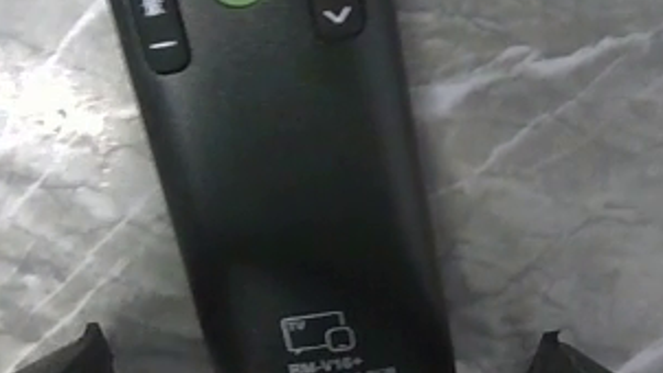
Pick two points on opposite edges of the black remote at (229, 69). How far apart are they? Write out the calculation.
Real size: about 3.8 cm
Edges: (135, 88), (398, 36)
Size in pixels = sqrt((398 - 135)^2 + (88 - 36)^2) = 268 px
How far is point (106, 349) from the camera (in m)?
0.150
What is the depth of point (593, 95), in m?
0.133
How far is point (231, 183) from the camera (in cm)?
12.6
